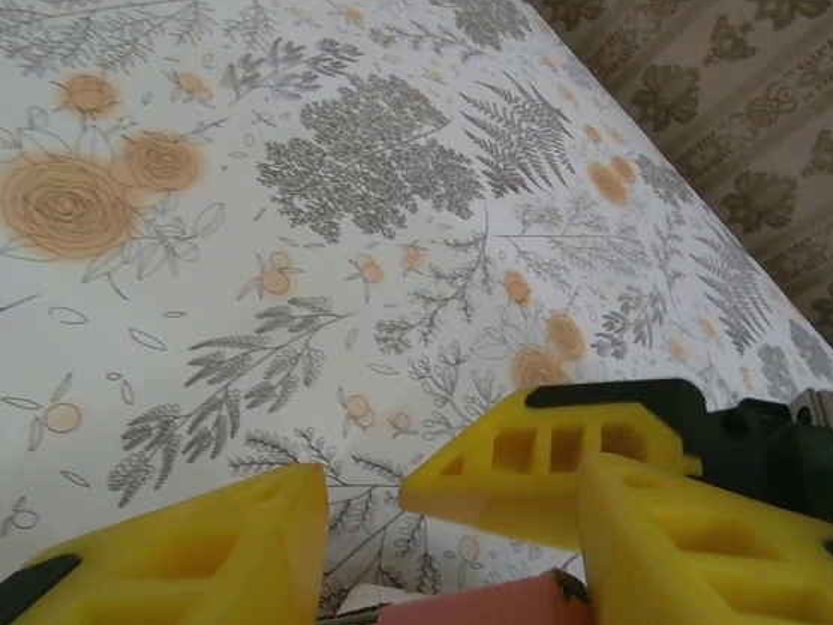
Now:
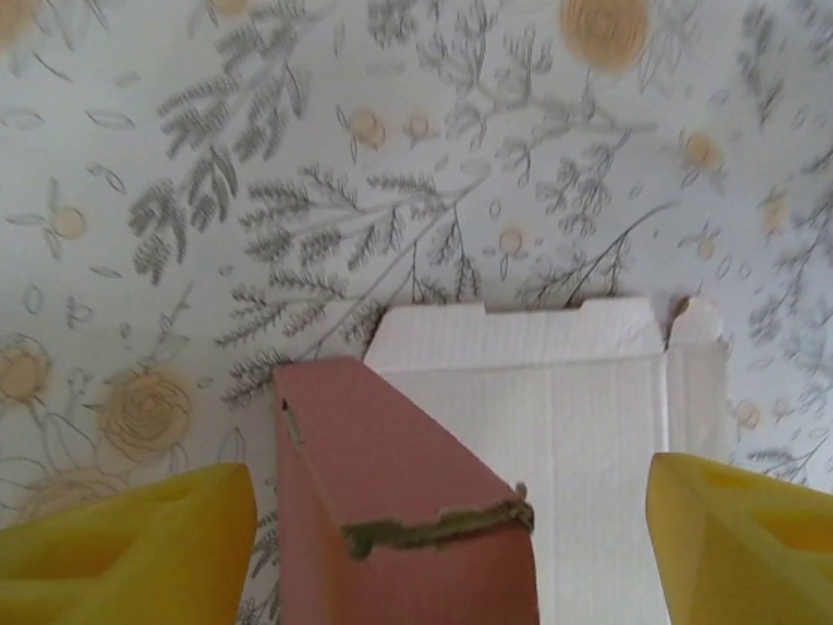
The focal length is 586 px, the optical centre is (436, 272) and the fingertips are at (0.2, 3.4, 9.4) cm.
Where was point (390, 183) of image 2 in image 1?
[371, 464]
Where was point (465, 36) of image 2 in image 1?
[444, 365]
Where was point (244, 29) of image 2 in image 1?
[281, 308]
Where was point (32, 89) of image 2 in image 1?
[90, 295]
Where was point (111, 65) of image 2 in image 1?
[166, 299]
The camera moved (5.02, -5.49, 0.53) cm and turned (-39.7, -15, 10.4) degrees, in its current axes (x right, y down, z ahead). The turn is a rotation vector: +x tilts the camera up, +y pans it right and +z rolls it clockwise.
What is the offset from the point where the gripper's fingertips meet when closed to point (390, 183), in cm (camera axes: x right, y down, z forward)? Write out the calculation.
Same point in image 1: (371, 464)
Lens distortion: small
Corrected for the turn = (371, 464) rotated by (39.7, 15, -10.4) degrees = (529, 34)
Parallax in y = 34 - 183 = -149 px
Pixels from centre = 34 - 272 = -238 px
Depth = (focal length · move down - pixels from centre · move ahead) / parallax = (586 · (-5.49) - (-238) · 0.53) / (-149) = (-3217.14 - (-126.14)) / (-149) = -3091 / (-149) = 20.7 cm
Right of the camera = (x - centre x) · depth / focal length = (390 - 436) · 20.7 / 586 = -1.6 cm
Down from the camera = (y - centre y) · depth / focal length = (183 - 272) · 20.7 / 586 = -3.1 cm
Offset = (right, down, depth) - fingertips = (-1.6, -3.1, 20.7) - (0.2, 3.4, 9.4) = (-1.8, -6.5, 11.3) cm
Between the fingers? no
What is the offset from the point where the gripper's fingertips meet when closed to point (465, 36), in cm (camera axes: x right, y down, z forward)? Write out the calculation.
Same point in image 1: (444, 365)
Lens distortion: small
Corrected for the turn = (444, 365) rotated by (39.7, 15, -10.4) degrees = (598, -103)
Parallax in y = -103 - 36 = -139 px
Pixels from centre = -103 - 272 = -375 px
Depth = (focal length · move down - pixels from centre · move ahead) / parallax = (586 · (-5.49) - (-375) · 0.53) / (-139) = (-3217.14 - (-198.75)) / (-139) = -3018.39 / (-139) = 21.7 cm
Right of the camera = (x - centre x) · depth / focal length = (465 - 436) · 21.7 / 586 = 1.1 cm
Down from the camera = (y - centre y) · depth / focal length = (36 - 272) · 21.7 / 586 = -8.7 cm
Offset = (right, down, depth) - fingertips = (1.1, -8.7, 21.7) - (0.2, 3.4, 9.4) = (0.9, -12.1, 12.3) cm
Between the fingers? no
